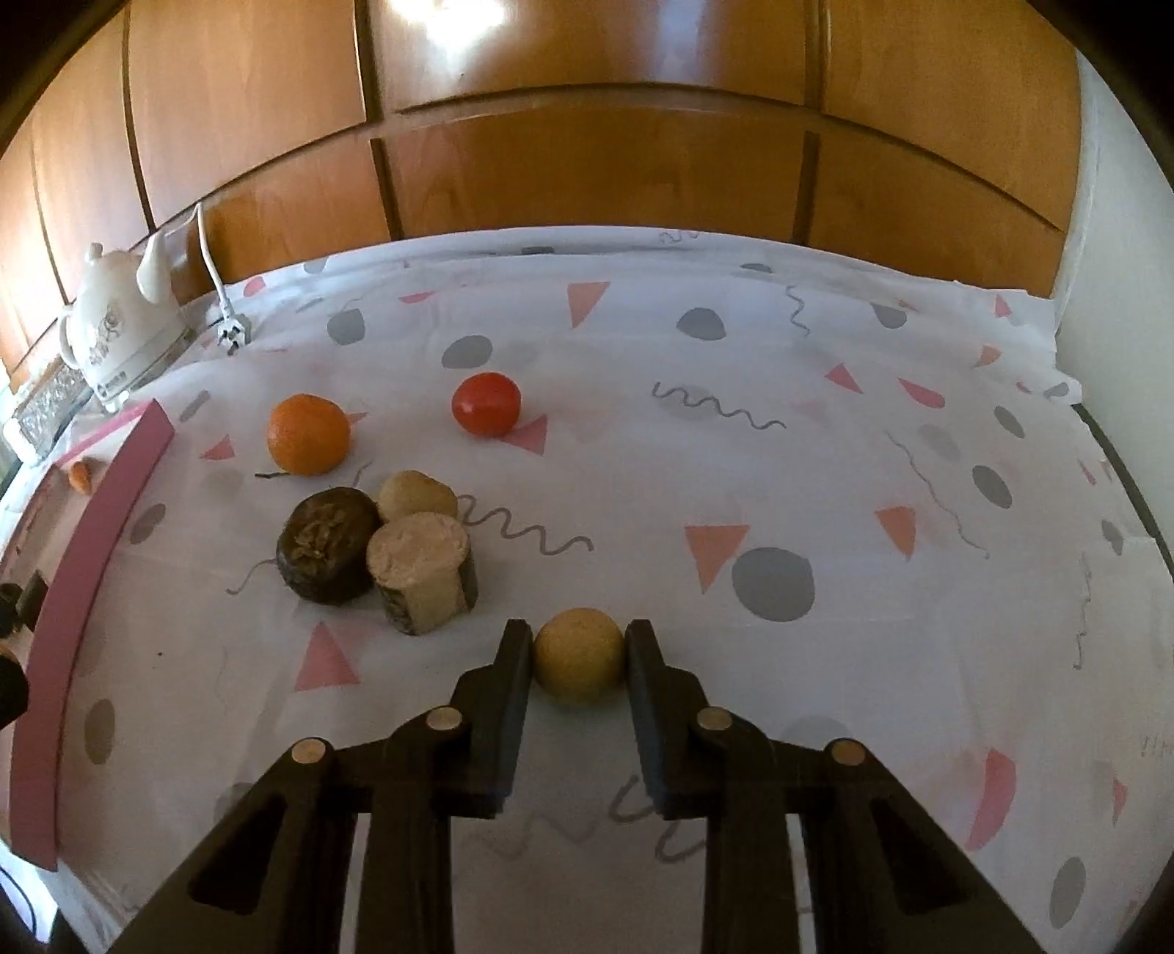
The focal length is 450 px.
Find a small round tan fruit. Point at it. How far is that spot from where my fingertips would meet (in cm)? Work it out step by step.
Where the fingertips would meet: pixel (581, 635), depth ≈ 12.9 cm
Small round tan fruit: pixel (577, 654), depth ≈ 10.8 cm
Forward = object depth − fingertip depth = 10.8 − 12.9 = -2.1 cm
Right of the fingertips ≈ -0.1 cm
Down from the fingertips ≈ -0.1 cm
Distance = √(forward² + right² + down²) = √((-2.1)² + (-0.1)² + (-0.1)²) = 2.1 cm
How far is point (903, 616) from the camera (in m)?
0.127
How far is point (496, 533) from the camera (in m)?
0.161
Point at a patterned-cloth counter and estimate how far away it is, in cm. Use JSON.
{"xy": [844, 439], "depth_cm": 18.9}
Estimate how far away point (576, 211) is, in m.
0.341
